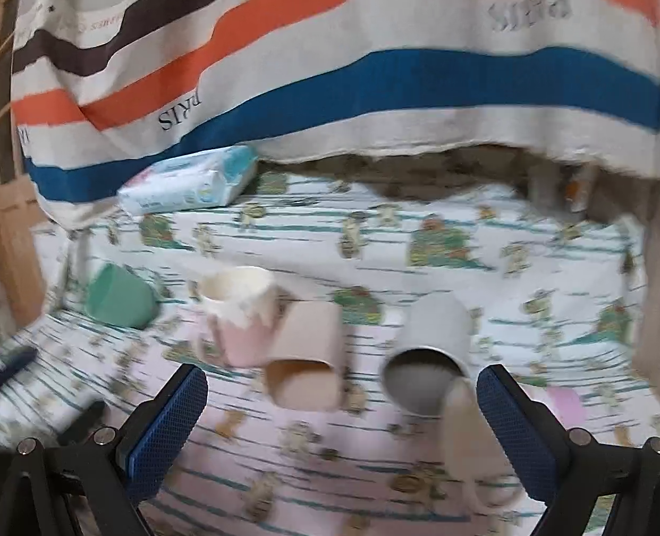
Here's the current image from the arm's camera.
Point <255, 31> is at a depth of 328 millimetres.
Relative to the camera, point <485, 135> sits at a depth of 321 millimetres.
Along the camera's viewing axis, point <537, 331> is 360 millimetres out.
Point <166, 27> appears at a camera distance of 346 millimetres.
